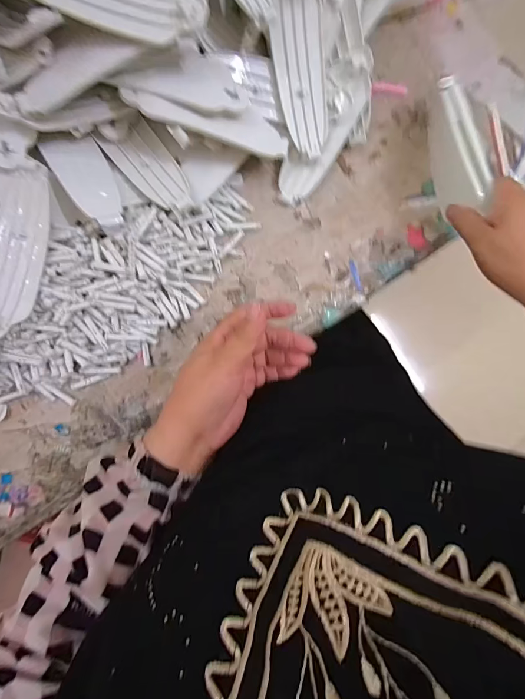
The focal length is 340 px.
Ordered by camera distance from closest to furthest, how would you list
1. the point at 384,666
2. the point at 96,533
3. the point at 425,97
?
the point at 384,666 → the point at 96,533 → the point at 425,97

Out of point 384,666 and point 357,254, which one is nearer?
point 384,666

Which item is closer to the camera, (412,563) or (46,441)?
(412,563)

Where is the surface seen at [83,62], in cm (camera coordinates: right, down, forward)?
(-15.0, -24.1, 26.6)

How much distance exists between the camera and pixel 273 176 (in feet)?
1.221

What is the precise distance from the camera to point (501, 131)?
38.7cm

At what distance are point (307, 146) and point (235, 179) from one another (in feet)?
0.271

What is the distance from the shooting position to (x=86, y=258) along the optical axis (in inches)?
12.59

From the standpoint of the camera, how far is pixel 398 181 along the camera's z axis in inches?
14.95

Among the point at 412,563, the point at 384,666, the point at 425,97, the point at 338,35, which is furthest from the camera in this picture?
the point at 425,97

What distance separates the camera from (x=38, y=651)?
0.230m

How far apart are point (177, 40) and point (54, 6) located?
0.297 ft

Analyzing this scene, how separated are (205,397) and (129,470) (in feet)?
0.252

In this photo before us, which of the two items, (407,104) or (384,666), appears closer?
(384,666)

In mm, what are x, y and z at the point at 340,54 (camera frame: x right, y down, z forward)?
(82, -309, 339)

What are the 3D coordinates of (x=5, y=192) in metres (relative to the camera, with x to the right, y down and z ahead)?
(-0.240, -0.147, 0.304)

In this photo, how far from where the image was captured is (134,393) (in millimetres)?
358

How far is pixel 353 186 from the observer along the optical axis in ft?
1.228

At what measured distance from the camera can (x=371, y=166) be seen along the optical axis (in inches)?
14.92

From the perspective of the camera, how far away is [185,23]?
246 mm

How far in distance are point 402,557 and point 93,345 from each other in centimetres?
31.2

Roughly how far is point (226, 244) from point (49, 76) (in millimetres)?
203
